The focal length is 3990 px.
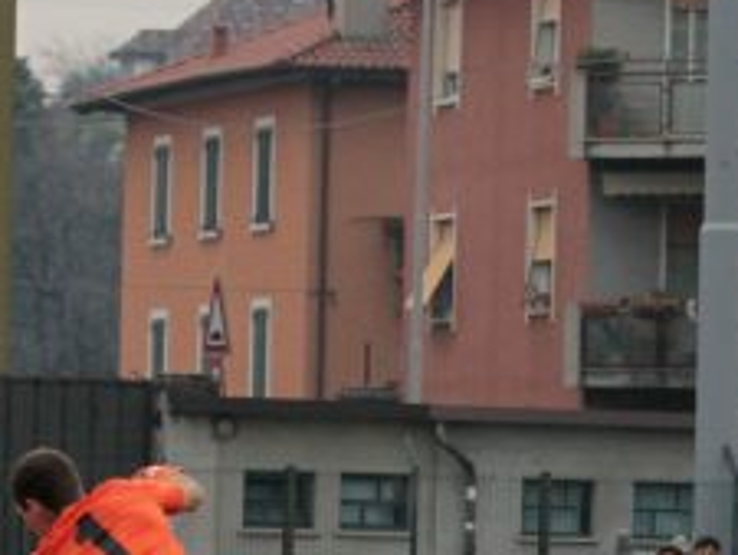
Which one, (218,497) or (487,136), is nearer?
(218,497)

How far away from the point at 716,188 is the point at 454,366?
37.4 m

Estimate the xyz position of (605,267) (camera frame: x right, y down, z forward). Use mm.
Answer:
(3835, -157, 65135)

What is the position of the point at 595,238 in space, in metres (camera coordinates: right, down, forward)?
(3.66, -0.64, 64.95)

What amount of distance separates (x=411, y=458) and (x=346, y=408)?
1047 mm

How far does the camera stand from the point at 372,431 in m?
49.1

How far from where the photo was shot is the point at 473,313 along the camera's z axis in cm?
7016

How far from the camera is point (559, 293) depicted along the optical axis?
66030mm

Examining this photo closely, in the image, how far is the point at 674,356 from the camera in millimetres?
63100

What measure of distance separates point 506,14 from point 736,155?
34422 mm

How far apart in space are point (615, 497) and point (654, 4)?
20275 millimetres

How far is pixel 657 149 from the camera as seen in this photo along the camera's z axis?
63.4 metres

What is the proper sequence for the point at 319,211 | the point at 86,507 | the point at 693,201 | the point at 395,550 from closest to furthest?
the point at 86,507 < the point at 395,550 < the point at 693,201 < the point at 319,211

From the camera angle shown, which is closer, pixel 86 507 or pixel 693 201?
pixel 86 507

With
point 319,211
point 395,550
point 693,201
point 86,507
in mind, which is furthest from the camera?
point 319,211

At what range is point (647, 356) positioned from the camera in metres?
63.2

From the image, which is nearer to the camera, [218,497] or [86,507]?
[86,507]

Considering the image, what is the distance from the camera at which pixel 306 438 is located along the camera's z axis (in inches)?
1907

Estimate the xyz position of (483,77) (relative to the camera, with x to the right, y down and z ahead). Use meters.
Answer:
(1.98, -3.45, 69.22)

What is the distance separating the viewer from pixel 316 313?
78855mm

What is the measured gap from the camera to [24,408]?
44.5 metres

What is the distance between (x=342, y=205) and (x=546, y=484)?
153 ft

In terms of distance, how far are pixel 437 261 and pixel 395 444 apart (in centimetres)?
2253
